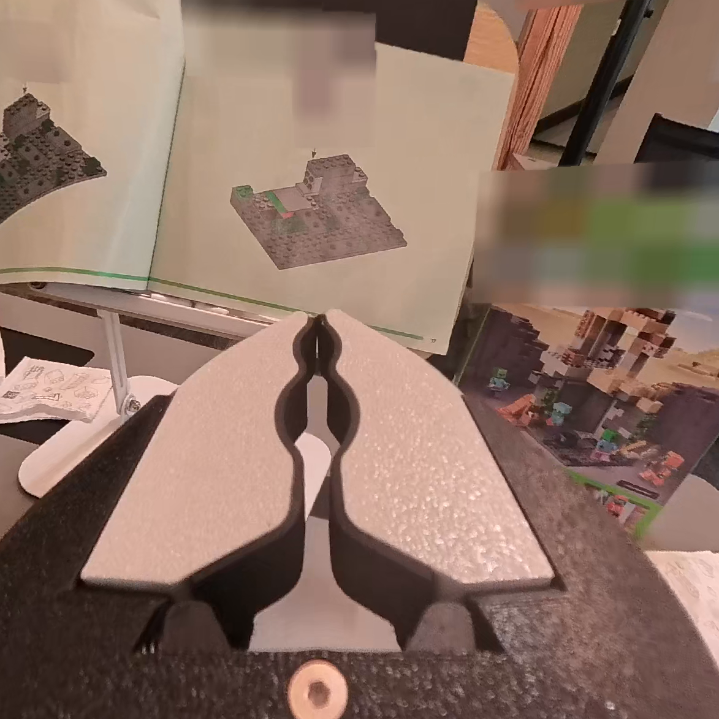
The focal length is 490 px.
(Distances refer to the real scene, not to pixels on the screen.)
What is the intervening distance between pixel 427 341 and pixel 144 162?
20.4 centimetres

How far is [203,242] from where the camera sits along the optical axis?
0.302 metres

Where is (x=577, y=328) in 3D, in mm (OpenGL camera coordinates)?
(164, 26, -394)

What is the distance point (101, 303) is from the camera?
0.296 metres

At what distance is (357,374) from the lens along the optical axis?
0.336 ft

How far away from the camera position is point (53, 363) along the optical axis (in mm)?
472

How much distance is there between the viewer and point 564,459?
44.0 cm

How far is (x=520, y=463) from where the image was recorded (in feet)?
0.277

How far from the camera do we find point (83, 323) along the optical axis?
21.53 inches

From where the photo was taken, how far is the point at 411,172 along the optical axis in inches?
12.13

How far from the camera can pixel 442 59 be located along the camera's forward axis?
0.300m

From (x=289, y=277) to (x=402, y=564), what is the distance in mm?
260

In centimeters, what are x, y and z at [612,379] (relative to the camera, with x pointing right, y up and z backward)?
(19.4, -1.4, -40.3)

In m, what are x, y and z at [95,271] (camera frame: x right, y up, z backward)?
(-0.149, 0.050, -0.264)

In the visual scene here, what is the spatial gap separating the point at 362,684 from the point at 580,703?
0.022 m
